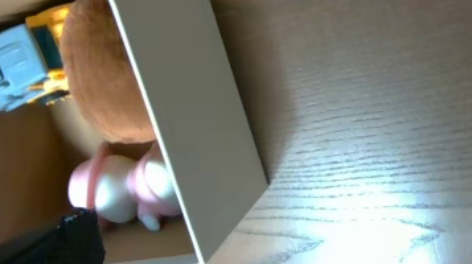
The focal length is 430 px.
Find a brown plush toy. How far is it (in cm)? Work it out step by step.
Pixel: (98, 67)
Edge pixels: (73, 3), (123, 142)
Span in pixels = √((123 − 73)² + (142 − 3)²) = 148 px
True span ≈ 9.1 cm
Depth = focal length × true span / span in pixels = 430 × 9.1 / 148 = 26.4 cm
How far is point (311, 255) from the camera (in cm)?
33.6
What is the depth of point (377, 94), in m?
0.295
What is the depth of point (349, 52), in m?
0.294
